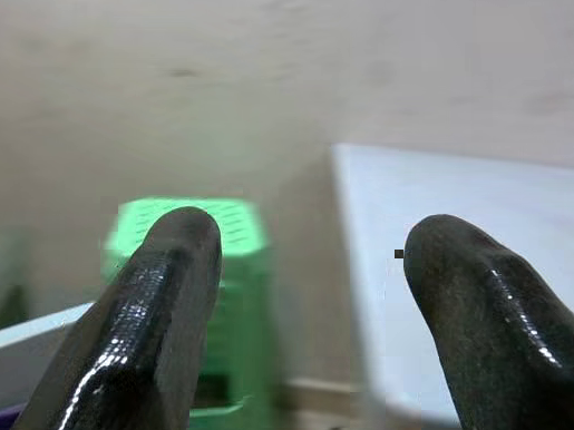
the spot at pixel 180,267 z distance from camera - 7.1 centimeters.
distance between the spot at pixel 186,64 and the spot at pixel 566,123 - 77.0 centimeters.
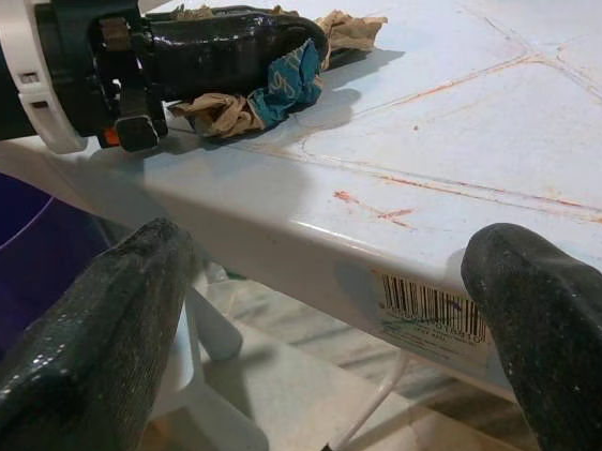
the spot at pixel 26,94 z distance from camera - 14.0 centimeters.
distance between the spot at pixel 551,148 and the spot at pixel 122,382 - 13.2 centimeters.
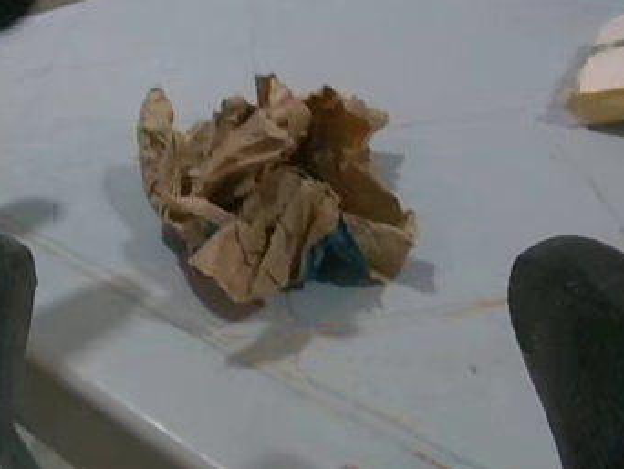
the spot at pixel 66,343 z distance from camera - 19.0 centimeters.
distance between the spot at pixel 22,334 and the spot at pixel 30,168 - 19.3 centimeters.
